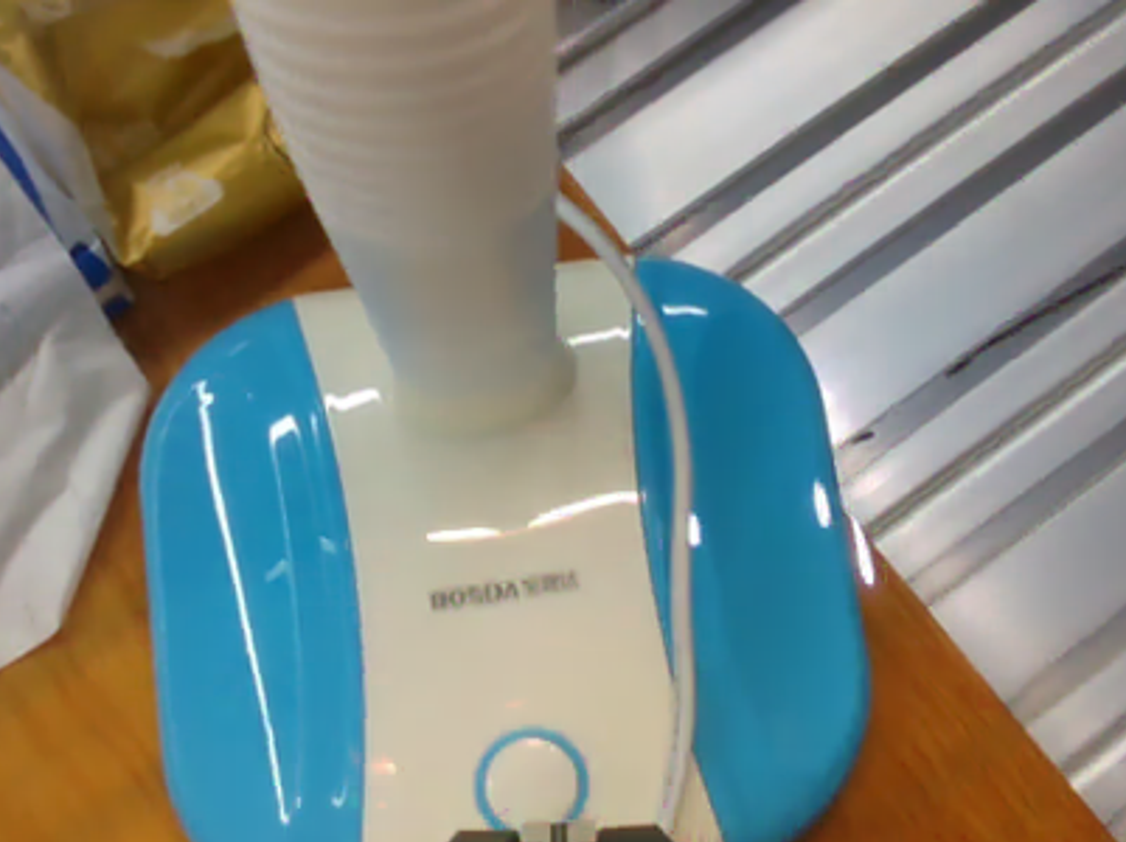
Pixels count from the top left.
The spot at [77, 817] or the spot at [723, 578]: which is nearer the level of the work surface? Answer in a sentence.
Of the spot at [77, 817] and the spot at [723, 578], the spot at [77, 817] is lower.
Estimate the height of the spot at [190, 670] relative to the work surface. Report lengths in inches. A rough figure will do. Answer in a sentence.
Relative to the work surface, the height of the spot at [190, 670] is 2 in.
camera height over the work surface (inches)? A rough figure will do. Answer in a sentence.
The camera is 15 in above the work surface.
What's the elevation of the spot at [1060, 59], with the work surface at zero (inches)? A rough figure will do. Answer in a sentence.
Measured up from the work surface, the spot at [1060, 59] is at 0 in.
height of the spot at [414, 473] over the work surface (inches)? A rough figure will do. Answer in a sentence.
The spot at [414, 473] is 2 in above the work surface.
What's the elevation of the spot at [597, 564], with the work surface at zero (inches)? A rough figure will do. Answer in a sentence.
The spot at [597, 564] is 2 in above the work surface.
